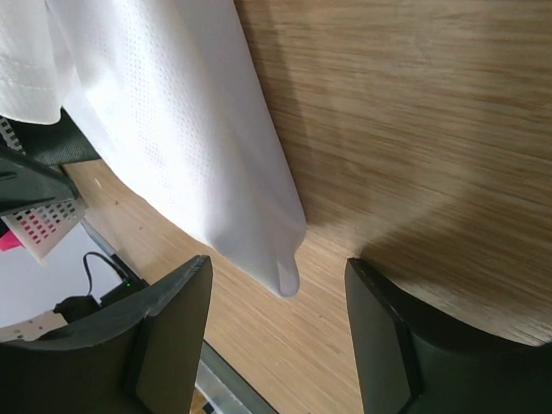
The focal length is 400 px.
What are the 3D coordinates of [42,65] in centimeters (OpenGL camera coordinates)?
(-6.6, 4.0, -11.3)

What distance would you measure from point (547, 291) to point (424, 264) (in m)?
0.034

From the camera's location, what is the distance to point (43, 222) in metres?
0.618

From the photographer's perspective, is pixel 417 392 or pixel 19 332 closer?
pixel 417 392

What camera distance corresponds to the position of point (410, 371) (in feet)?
0.238

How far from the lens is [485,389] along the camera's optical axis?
0.165 ft

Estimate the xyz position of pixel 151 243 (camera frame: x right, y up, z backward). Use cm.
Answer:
(-13.5, -3.9, -43.2)

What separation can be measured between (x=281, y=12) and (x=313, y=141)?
0.039 m

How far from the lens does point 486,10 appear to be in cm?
7.1

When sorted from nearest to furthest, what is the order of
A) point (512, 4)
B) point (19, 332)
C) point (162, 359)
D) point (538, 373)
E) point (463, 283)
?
point (538, 373) < point (512, 4) < point (162, 359) < point (463, 283) < point (19, 332)

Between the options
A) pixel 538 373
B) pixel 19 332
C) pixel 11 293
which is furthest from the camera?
pixel 11 293

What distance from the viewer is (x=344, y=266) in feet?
0.517

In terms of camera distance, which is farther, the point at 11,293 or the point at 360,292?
the point at 11,293

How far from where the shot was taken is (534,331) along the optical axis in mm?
103

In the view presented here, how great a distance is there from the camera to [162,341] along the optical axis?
0.090 meters

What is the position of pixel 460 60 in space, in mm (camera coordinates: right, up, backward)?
(37, 30, -80)

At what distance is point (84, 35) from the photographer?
0.412 feet

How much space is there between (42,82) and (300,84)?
0.247 feet

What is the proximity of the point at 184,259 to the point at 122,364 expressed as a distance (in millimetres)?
296

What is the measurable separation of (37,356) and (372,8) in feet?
0.293

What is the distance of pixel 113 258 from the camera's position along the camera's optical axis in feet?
2.445
